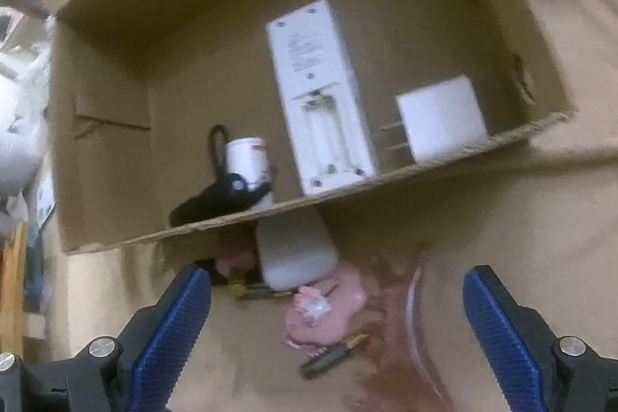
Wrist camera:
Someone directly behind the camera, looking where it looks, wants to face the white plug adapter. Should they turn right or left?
right
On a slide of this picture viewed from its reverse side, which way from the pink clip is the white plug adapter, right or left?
left
